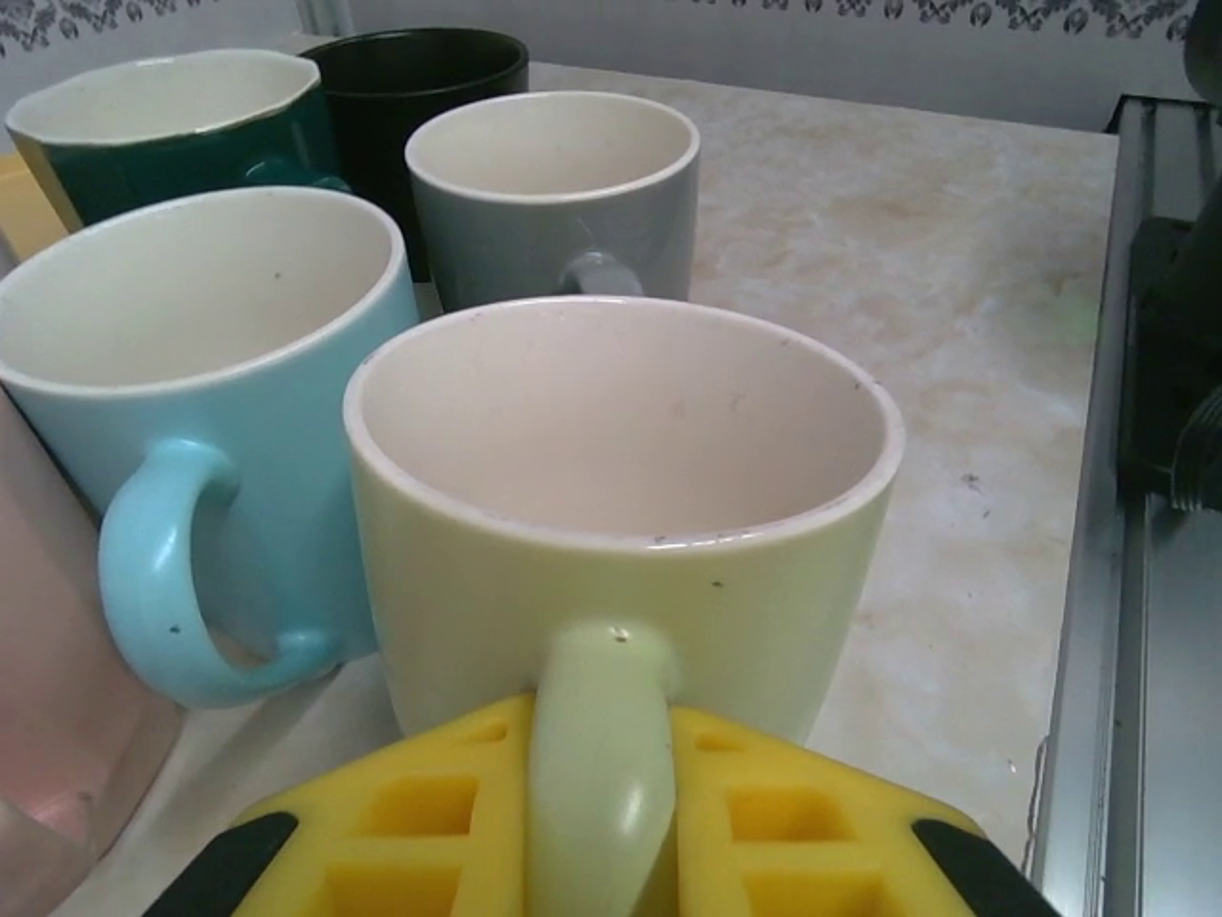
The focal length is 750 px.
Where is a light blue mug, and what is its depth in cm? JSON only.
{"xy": [191, 421], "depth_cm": 12.7}
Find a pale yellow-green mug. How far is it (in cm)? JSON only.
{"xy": [621, 497], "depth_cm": 15.7}
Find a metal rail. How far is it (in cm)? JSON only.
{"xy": [1106, 593], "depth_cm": 21.0}
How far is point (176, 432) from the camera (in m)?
0.13
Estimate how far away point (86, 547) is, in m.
0.14
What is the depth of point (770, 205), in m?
0.40
